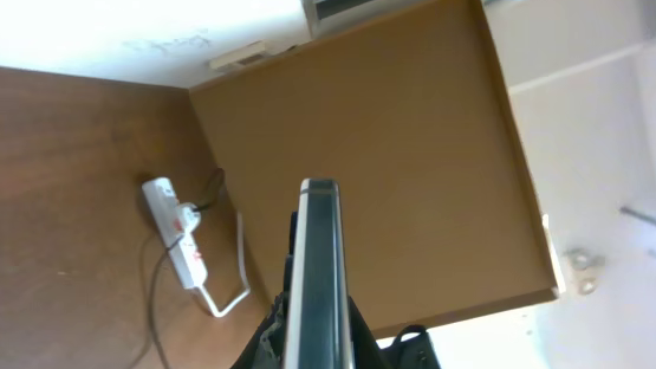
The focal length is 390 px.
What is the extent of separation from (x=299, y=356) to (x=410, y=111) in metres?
0.985

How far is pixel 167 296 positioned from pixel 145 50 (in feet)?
1.269

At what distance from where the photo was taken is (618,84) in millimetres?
2520

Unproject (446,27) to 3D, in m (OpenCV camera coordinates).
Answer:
(0.297, -0.395, 0.960)

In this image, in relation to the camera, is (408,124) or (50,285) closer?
(50,285)

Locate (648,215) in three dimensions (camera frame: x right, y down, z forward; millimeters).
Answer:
(2206, 215, 2655)

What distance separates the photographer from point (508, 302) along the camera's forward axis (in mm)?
1068

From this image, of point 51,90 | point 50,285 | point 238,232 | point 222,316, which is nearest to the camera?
point 50,285

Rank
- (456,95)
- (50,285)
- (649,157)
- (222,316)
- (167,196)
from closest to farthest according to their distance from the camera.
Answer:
(50,285)
(167,196)
(222,316)
(456,95)
(649,157)

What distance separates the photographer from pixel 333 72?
99.7cm

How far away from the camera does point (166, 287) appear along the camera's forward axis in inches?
24.78

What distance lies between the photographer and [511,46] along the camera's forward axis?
6.975 feet

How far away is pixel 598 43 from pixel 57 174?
2546 mm

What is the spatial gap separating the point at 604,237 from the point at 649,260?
1.146 feet

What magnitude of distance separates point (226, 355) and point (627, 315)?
126.16 inches

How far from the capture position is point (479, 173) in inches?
40.01

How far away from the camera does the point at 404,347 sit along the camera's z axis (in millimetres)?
337

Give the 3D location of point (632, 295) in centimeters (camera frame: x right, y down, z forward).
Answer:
(219.8, 79.7, 278.8)

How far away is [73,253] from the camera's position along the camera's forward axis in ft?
1.520

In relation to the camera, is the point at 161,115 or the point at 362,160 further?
the point at 362,160

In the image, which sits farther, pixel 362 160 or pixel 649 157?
pixel 649 157

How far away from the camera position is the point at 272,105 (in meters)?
1.026

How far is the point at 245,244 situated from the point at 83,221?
23.62 inches
